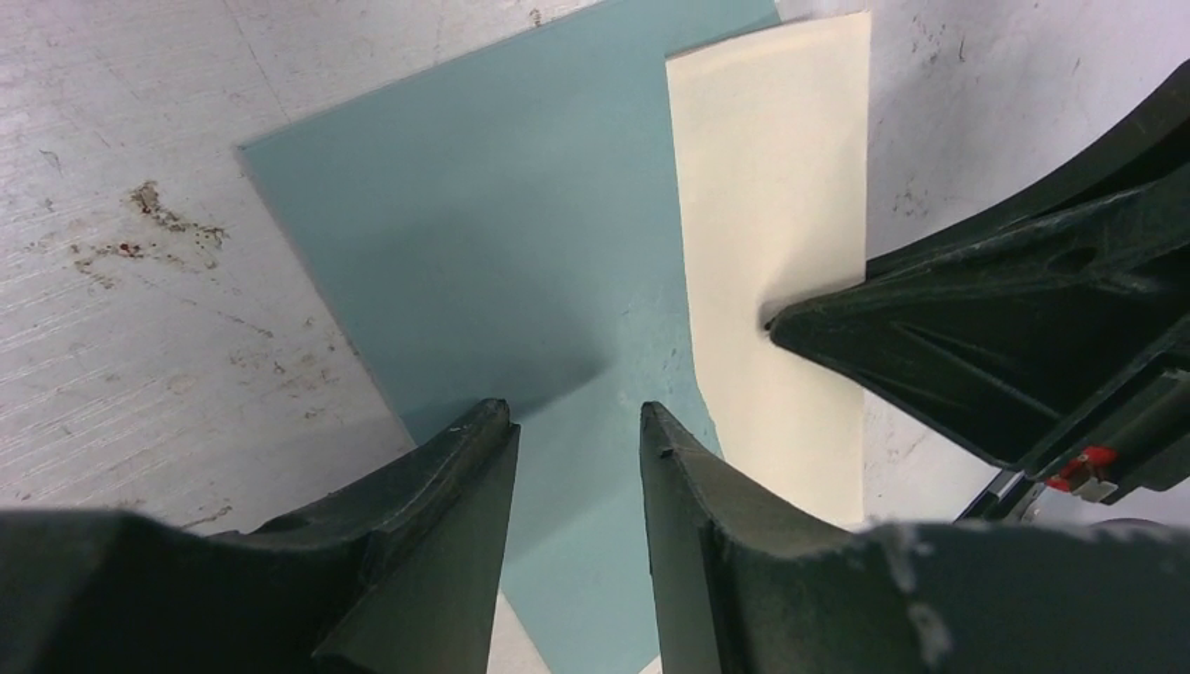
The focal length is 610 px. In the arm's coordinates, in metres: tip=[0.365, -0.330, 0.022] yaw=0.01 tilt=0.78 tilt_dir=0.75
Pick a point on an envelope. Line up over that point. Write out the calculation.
Envelope: pixel (477, 239)
Going straight down, the gripper lands at: (543, 393)
Gap right in the image: about -0.017 m
Gap up in the image: about 0.043 m
Image right, in the arm's axes = (cos(yaw), sin(yaw)) = (cos(0.01), sin(0.01)) = (1.000, 0.010)
Image up, in the arm's axes = (-sin(yaw), cos(yaw)) = (-0.010, 1.000)
Move = gap right * image right + gap up * image up = -0.017 * (1.000, 0.010) + 0.043 * (-0.010, 1.000) = (-0.017, 0.043) m
Goal = tip + move = (0.365, -0.330) + (-0.017, 0.043) = (0.348, -0.287) m
Length of the move = sqrt((-0.017)^2 + 0.043^2) = 0.046 m
Lined up to begin with (within 0.02 m)? 0.046 >= 0.02, so no
